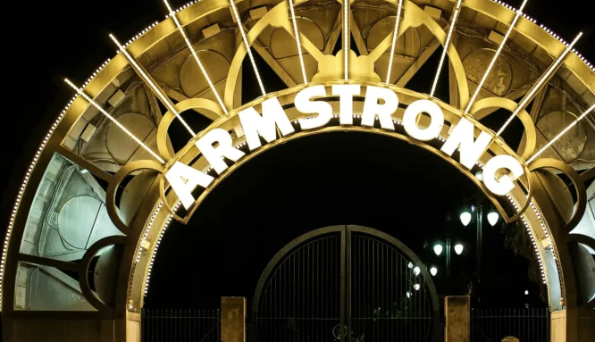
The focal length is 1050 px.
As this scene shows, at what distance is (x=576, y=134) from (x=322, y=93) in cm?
570

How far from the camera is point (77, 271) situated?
22432mm

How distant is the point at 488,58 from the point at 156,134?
7.35 meters

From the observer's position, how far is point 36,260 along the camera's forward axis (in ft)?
73.0

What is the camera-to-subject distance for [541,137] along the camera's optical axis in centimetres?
2284

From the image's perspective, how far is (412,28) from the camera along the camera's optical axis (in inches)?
903

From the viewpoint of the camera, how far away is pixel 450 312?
23.0m

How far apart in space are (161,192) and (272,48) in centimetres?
398

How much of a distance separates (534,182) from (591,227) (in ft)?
6.23

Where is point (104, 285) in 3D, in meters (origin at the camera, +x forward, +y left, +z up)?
(22.74, 4.12, -2.45)

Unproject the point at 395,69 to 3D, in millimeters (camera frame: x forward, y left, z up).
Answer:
(23147, -2153, 2243)

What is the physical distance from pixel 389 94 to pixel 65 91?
678 cm

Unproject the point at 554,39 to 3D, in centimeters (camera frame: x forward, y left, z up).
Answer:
(2181, -536, 274)

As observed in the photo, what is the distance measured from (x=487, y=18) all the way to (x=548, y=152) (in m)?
3.22

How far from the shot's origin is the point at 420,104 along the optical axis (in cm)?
2175

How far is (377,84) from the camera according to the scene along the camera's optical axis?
22.1 metres

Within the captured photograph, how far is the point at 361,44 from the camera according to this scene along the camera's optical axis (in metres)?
22.8

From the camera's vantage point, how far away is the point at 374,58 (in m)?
22.3
